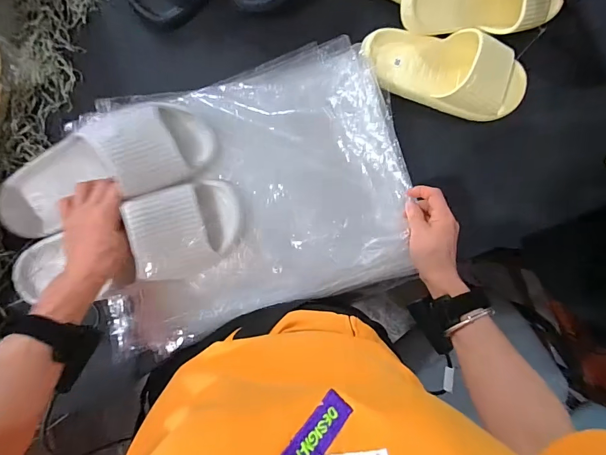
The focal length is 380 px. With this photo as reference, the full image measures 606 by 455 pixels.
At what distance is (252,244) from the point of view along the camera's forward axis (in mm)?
503

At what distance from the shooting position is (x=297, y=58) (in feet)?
1.657

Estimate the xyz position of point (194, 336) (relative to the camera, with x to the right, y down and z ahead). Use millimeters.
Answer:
(-133, 134, 466)

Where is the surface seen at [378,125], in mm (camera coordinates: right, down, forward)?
(104, -140, 520)

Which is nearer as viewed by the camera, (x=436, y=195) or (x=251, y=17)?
(x=436, y=195)

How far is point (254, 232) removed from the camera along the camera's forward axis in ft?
1.657

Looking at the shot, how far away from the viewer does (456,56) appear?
0.556 m

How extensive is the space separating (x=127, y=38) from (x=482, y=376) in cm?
58.6

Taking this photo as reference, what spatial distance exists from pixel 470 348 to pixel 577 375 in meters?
0.801

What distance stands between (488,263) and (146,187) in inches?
33.96

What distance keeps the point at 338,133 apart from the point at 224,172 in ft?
0.528

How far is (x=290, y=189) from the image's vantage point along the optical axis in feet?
1.682

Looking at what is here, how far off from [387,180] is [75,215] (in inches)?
15.16

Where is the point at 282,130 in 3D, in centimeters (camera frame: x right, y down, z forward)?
(-2.8, -12.9, 50.6)

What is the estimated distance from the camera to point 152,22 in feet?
1.645

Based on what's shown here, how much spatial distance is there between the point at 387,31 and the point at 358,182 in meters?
0.222

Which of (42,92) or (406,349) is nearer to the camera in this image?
(42,92)

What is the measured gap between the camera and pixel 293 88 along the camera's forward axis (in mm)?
499

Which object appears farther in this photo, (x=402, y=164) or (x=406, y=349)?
(x=406, y=349)

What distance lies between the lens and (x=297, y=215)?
1.690 feet

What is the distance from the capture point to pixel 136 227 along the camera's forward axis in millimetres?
417

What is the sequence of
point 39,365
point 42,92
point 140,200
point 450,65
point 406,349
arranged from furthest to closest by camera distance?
point 406,349, point 450,65, point 42,92, point 140,200, point 39,365

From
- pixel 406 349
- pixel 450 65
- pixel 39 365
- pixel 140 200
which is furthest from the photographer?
pixel 406 349
